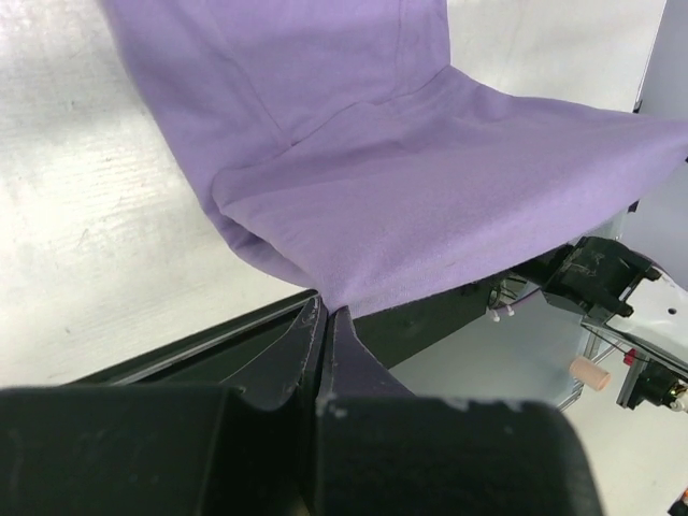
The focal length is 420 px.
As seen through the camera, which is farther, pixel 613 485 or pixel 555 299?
pixel 613 485

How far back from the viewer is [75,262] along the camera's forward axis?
275 mm

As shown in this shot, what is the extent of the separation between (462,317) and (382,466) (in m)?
0.553

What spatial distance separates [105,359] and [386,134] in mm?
274

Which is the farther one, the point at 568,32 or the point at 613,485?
the point at 613,485

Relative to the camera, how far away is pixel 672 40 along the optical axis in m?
0.562

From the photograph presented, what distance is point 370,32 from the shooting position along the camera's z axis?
0.319 m

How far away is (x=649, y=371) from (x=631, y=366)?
0.188 feet

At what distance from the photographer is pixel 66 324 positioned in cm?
28.7

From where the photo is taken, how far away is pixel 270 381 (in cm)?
7.9

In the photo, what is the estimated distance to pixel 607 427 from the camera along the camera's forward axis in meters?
1.596

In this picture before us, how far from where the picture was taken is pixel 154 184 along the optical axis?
281mm

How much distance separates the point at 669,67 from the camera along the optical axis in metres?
0.586

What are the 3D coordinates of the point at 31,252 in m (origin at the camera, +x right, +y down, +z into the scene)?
(-0.190, -0.006, 0.258)

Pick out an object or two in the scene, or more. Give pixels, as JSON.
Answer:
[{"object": "purple cloth", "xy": [431, 183]}]

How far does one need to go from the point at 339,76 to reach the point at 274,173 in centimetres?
9.1

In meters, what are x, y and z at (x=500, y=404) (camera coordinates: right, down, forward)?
(0.012, 0.011, 0.032)

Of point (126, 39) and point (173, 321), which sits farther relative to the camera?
point (173, 321)
